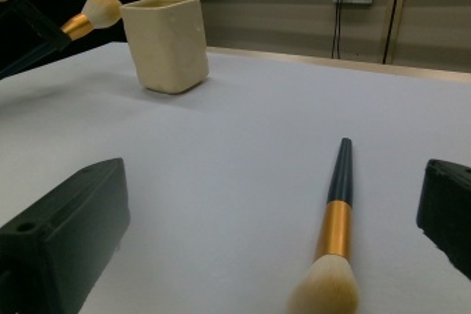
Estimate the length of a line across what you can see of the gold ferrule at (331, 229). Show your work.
True span ≈ 1.6 cm
Opposite edges: (321, 229), (350, 229)
Span in the image = 350 - 321 = 29 px
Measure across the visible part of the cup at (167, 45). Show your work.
True span ≈ 9.5 cm
Opposite edges: (131, 51), (204, 39)
Span in the image = √((204 - 131)² + (51 - 39)²) = 74 px
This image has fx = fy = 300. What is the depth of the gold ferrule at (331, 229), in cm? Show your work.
Distance from the camera = focal length × true span / span in the image = 300 × 1.6 / 29 = 16.6 cm
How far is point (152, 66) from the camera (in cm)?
38.0
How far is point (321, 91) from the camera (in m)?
0.375
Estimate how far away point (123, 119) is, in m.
0.349
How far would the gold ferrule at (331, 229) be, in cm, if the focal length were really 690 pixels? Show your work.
Distance from the camera = focal length × true span / span in the image = 690 × 1.6 / 29 = 38.1 cm
